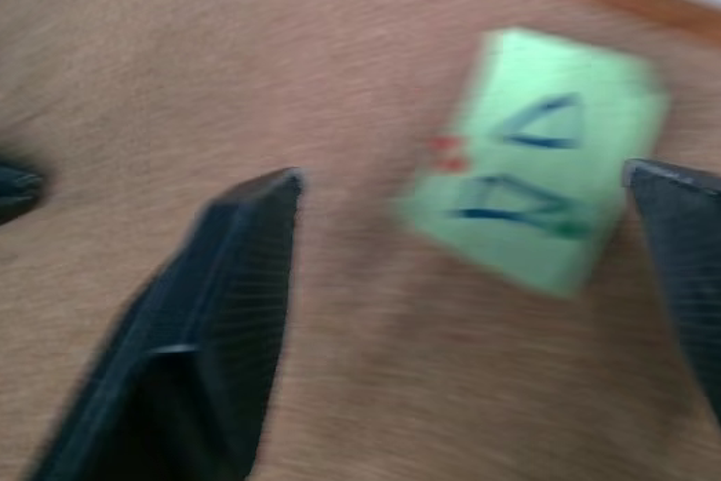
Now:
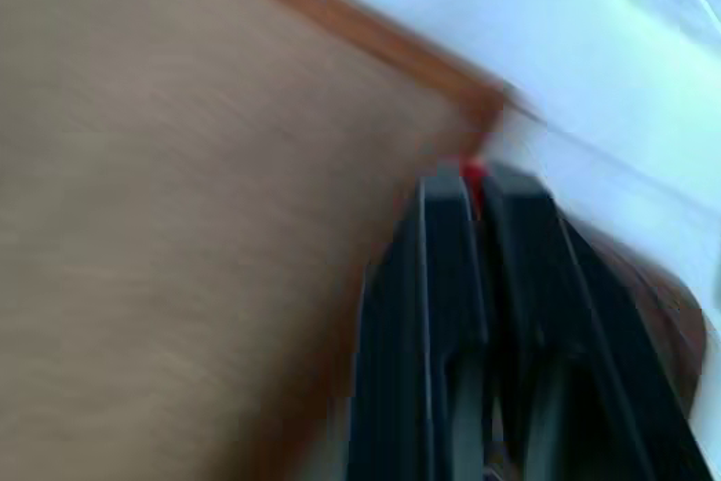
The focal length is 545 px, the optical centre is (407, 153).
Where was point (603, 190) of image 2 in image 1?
out of view
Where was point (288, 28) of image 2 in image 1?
[638, 47]
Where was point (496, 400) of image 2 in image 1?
on the gripper
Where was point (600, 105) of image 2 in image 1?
out of view
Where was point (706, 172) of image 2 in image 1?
out of view
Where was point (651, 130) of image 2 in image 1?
out of view
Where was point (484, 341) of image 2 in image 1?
on the gripper
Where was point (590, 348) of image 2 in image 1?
on the gripper
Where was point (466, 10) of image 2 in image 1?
out of view
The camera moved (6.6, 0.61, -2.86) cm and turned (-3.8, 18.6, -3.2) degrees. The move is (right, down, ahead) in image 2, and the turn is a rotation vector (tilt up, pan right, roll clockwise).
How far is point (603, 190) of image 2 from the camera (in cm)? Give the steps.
Same point in image 1: out of view, so can't triangulate
Depth ≈ 21.1 cm
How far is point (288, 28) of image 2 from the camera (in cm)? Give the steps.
Same point in image 1: (638, 47)
Lens distortion: small
Without the rotation = (638, 47) rotated by (3.8, -18.6, 3.2) degrees = (456, 26)
Parallax in x = 456 − 288 = 168 px
Pixels from centre = 456 − 407 = 49 px
Depth = (focal length × move right − pixels from centre × move ahead) / parallax = (545 × 6.6 − 49 × (-2.86)) / 168 = (3597 − (-140.14)) / 168 = 3737.14 / 168 = 22.2 cm
